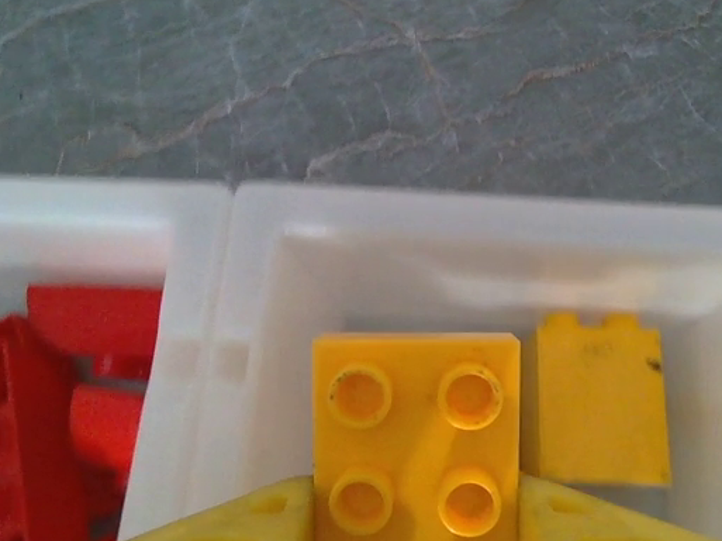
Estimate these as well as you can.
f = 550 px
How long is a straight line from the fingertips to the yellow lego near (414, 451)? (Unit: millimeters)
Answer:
15 mm from the fingertips.
